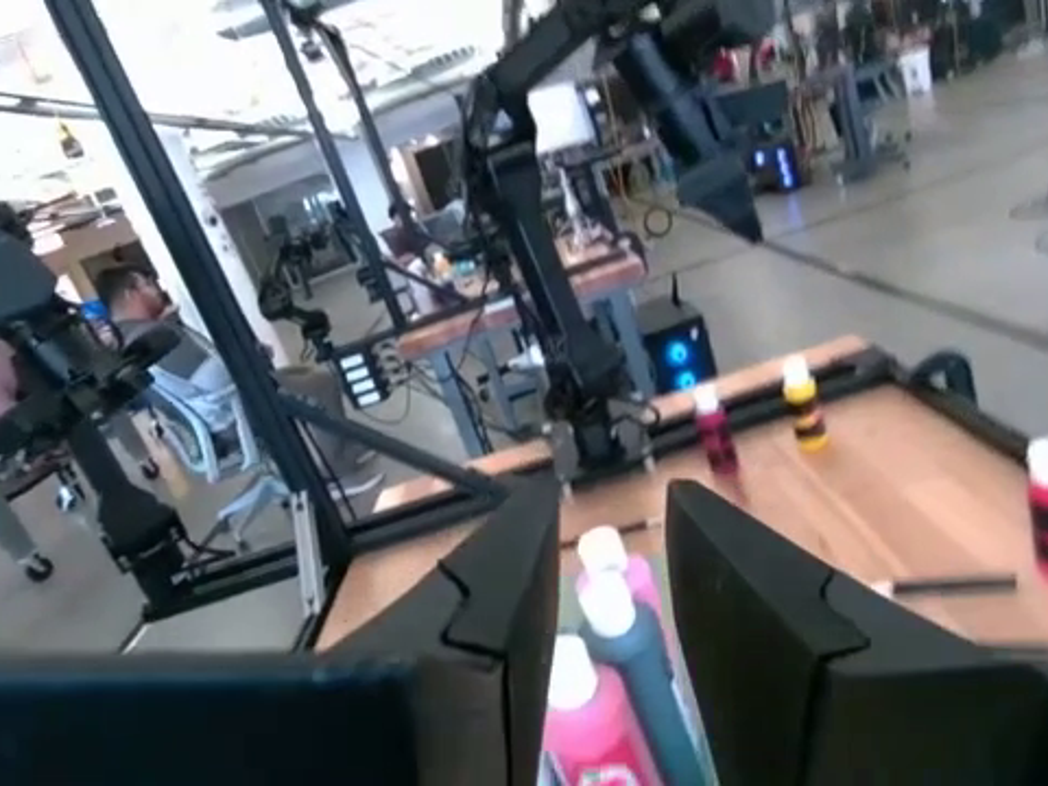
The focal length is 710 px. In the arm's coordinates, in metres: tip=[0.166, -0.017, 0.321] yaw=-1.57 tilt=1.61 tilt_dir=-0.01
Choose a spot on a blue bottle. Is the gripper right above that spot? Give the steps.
Blue bottle: at (623, 632)
Going straight down, the gripper lands: below the picture
Gap right in the picture ≈ -0.041 m
Gap up in the picture ≈ 0.230 m
Picture right, in the arm's axes = (cos(yaw), sin(yaw)) = (cos(-1.57), sin(-1.57)) = (0.001, -1.000)
Picture up, in the arm's axes = (-sin(yaw), cos(yaw)) = (1.000, 0.001)
Move = gap right × picture right + gap up × picture up = -0.041 × (0.001, -1.000) + 0.230 × (1.000, 0.001) = (0.230, 0.041) m
New position = tip + move = (0.166, -0.017) + (0.230, 0.041) = (0.396, 0.024) m
Distance to move = √(0.230² + 0.041²) = 0.234 m
Lined up (within 0.02 m)? 0.234 ≥ 0.02, so no
